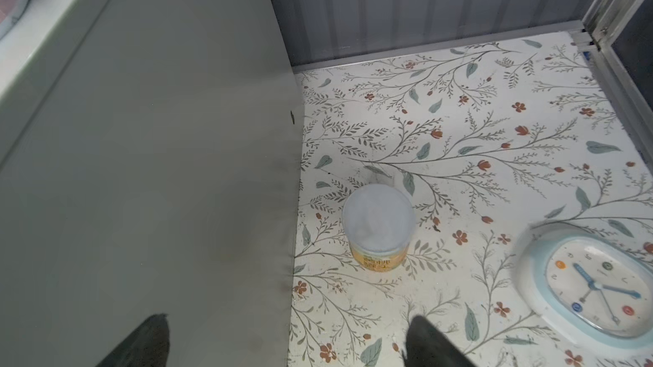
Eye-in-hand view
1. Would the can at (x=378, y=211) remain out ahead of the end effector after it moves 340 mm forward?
no
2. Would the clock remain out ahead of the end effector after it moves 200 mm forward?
no
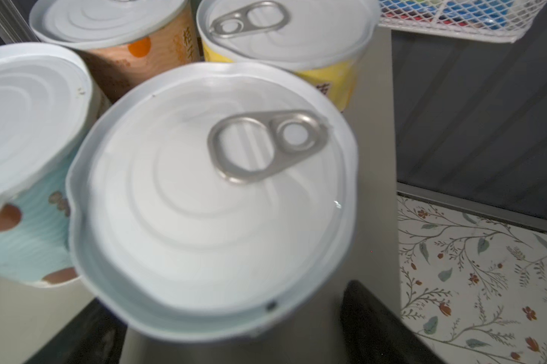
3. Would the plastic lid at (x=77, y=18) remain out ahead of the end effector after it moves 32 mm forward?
yes
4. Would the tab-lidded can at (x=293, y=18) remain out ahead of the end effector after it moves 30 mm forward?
yes
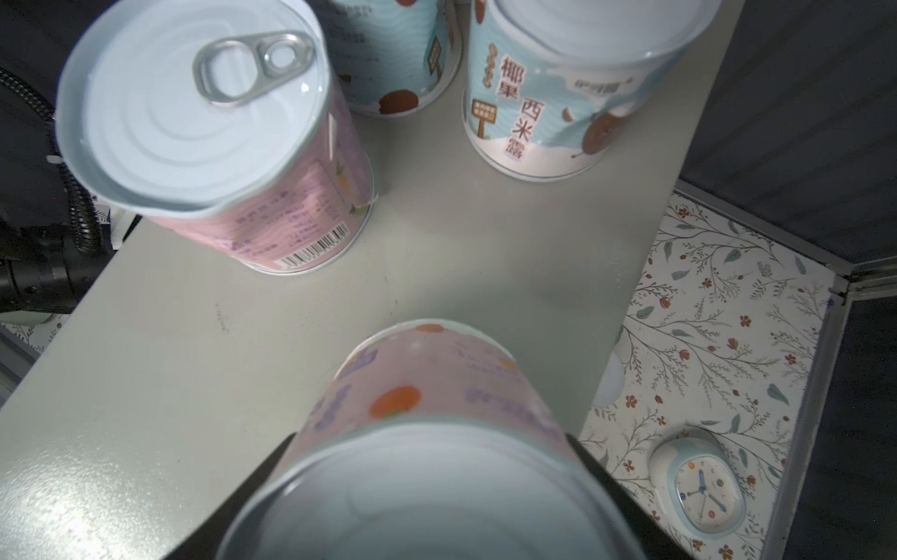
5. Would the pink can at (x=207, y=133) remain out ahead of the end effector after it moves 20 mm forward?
yes
